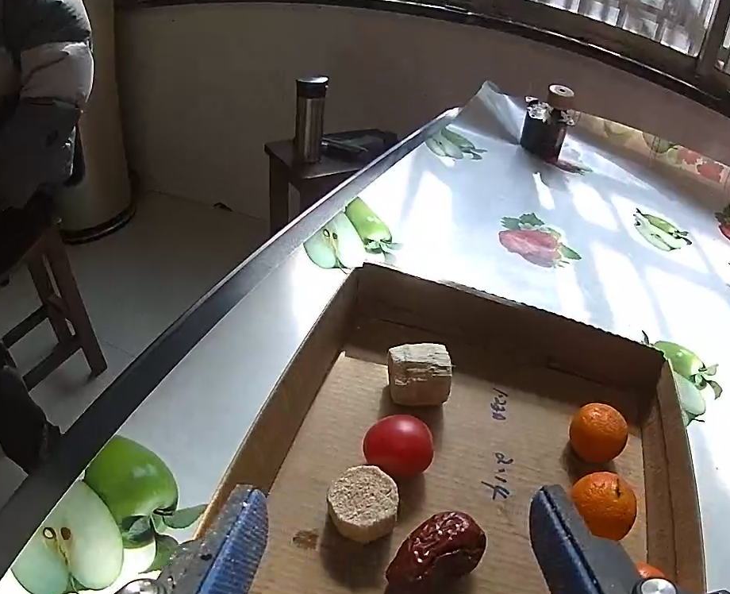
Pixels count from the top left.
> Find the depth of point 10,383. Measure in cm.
The camera is 70.5 centimetres from point 10,383.
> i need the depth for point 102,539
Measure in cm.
It's about 17.1 centimetres away.
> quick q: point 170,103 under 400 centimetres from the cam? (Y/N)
Y
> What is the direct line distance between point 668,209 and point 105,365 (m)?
Just about 1.313 metres.
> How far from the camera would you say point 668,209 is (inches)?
About 21.0 inches from the camera.
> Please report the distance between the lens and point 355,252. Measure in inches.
Approximately 13.8 inches.
